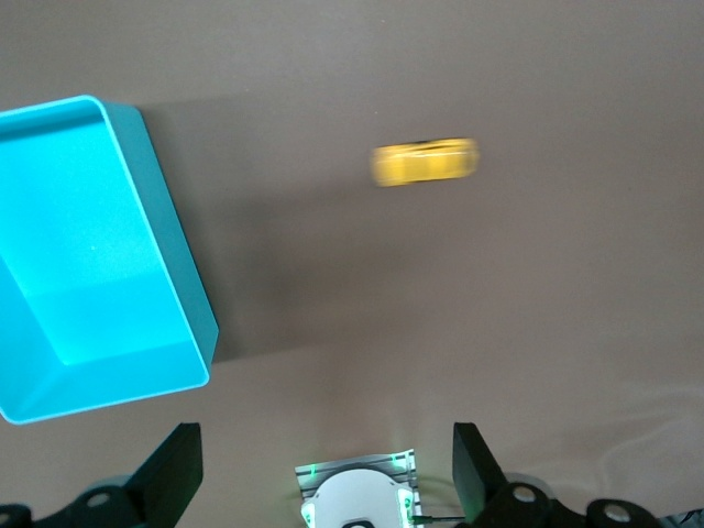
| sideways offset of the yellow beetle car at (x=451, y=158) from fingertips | Right 12.6 cm. |
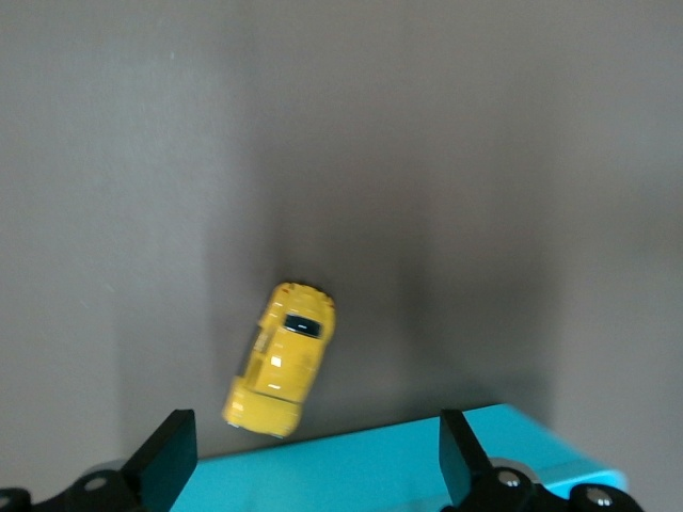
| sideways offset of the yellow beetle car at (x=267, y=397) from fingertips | Left 3.7 cm. |
